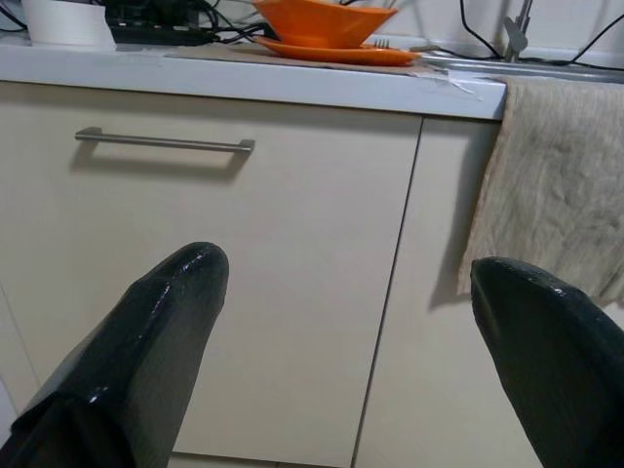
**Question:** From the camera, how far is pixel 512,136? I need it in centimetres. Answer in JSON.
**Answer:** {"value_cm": 41.1}

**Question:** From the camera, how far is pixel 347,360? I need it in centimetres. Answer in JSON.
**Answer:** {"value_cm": 61.1}

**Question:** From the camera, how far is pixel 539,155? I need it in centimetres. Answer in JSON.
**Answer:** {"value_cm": 42.1}

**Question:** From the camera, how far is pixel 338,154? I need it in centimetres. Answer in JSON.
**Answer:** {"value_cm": 45.2}

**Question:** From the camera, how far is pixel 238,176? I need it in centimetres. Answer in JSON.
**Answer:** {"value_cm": 47.0}

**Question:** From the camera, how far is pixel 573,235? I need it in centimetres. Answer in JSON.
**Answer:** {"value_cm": 46.8}

